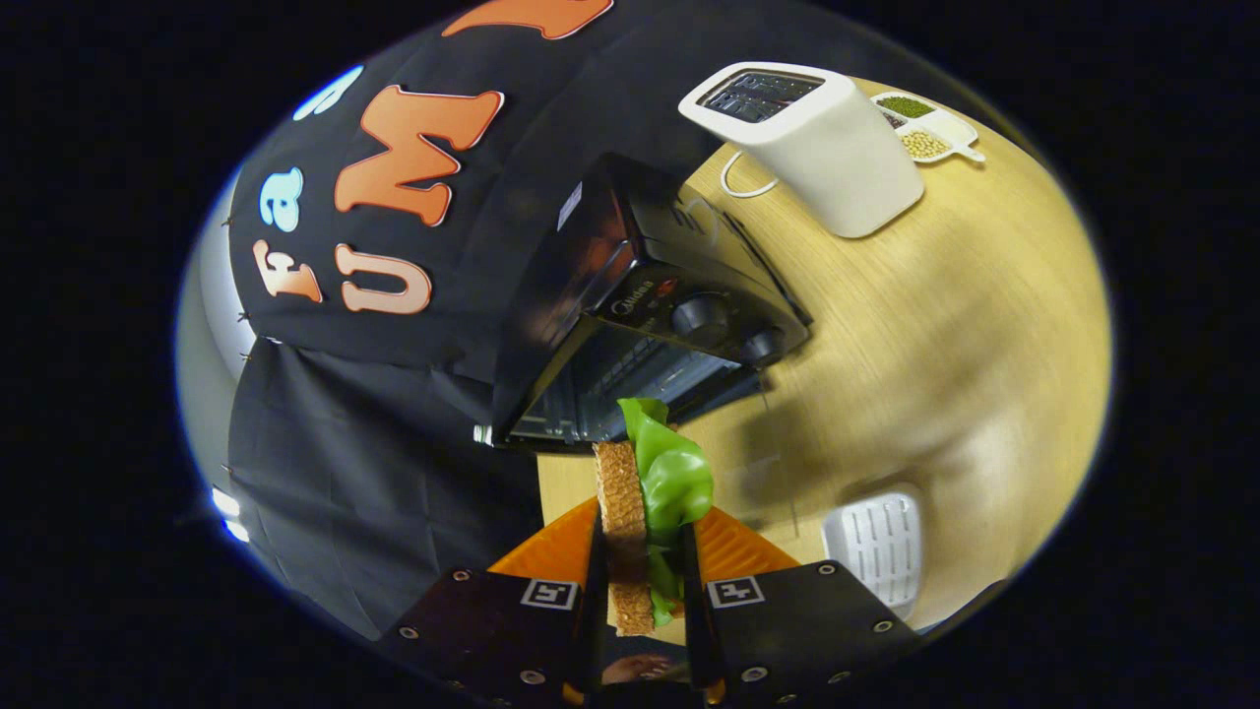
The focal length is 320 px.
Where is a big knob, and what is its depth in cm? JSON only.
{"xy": [697, 318], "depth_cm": 17.5}
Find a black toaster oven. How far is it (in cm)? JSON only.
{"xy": [658, 313], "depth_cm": 18.1}
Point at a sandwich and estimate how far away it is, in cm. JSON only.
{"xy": [654, 474], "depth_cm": 11.7}
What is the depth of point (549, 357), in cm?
21.0
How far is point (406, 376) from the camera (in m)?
0.905
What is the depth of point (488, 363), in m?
1.015
